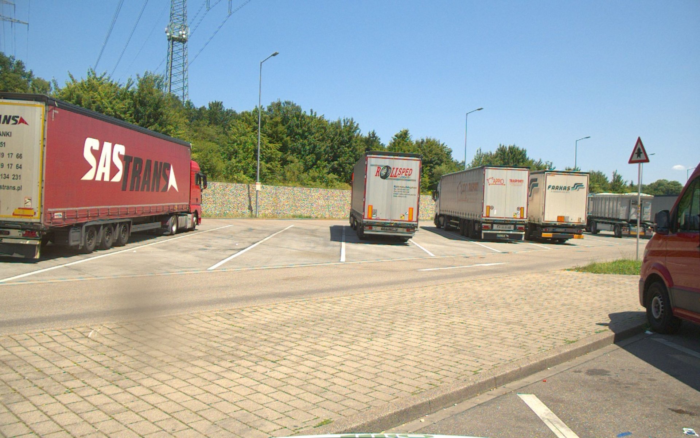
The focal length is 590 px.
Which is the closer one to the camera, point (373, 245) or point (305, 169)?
point (373, 245)

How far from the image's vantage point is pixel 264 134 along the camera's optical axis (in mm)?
54827

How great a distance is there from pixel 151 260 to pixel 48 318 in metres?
8.98

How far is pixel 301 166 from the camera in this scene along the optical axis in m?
56.0

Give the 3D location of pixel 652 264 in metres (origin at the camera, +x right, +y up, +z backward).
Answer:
(4.28, -0.66, -8.48)

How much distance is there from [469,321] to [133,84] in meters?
42.1

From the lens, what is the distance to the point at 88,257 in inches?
663

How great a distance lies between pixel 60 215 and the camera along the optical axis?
1555 cm

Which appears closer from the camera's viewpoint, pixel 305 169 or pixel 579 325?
pixel 579 325

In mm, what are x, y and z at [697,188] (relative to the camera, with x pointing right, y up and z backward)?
(4261, 318, -7332)

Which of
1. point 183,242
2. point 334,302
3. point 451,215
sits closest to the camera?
point 334,302

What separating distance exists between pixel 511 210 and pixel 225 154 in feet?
93.3

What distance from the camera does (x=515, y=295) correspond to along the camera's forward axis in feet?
34.3

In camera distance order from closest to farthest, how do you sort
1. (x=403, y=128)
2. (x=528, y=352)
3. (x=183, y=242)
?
(x=528, y=352), (x=183, y=242), (x=403, y=128)

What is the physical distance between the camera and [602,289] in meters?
11.6

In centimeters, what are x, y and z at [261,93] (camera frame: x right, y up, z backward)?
(-765, 939, -4777)

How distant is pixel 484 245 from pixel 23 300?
22363mm

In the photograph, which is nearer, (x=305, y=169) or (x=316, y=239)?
(x=316, y=239)

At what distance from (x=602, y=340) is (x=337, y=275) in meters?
7.99

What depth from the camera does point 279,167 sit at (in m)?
53.7

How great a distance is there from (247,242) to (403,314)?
16838mm

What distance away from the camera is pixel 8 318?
786 cm

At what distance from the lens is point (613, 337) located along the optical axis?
288 inches
